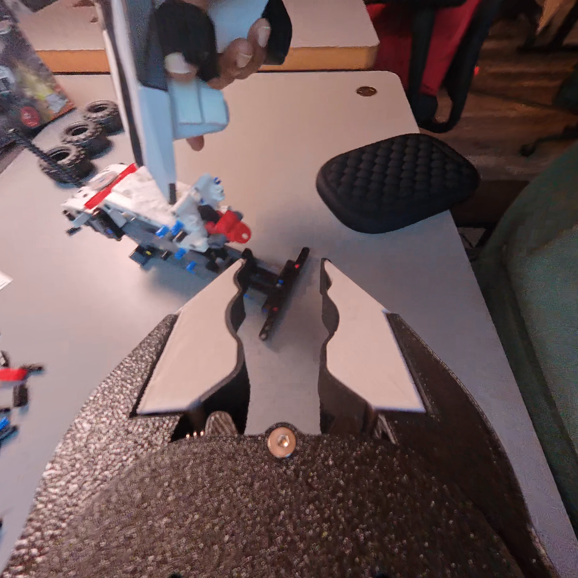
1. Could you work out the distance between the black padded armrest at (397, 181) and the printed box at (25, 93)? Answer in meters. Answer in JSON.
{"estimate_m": 0.539}
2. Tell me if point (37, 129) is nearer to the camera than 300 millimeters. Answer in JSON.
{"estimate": false}
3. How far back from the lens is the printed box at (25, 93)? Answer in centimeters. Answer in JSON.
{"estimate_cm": 35.3}
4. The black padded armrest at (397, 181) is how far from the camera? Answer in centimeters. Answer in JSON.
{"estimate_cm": 27.3}
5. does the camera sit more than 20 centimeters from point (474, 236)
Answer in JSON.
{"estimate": true}
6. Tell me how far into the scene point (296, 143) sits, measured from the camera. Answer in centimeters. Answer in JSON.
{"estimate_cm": 34.7}
